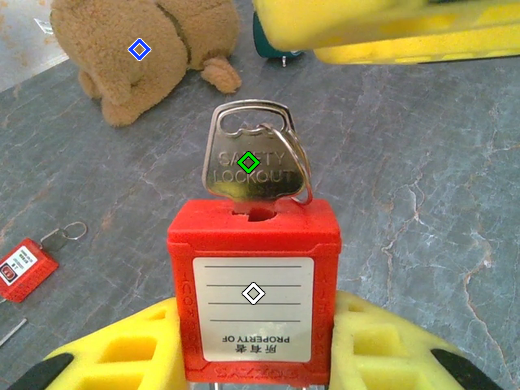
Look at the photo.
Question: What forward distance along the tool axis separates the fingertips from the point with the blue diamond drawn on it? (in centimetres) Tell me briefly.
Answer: About 32.2 cm.

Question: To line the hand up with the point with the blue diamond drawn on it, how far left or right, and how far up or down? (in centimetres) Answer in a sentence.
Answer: Correction is 13.8 cm left and 6.5 cm up.

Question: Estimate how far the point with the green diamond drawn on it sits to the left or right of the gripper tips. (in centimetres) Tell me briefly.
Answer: Probably 0.3 cm left.

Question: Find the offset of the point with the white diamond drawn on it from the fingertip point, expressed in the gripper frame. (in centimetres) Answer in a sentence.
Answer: You'd move 0.1 cm left, 2.2 cm up and 1.5 cm back.

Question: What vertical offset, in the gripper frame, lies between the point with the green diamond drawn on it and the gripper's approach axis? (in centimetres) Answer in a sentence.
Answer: Jog 4.8 cm up.

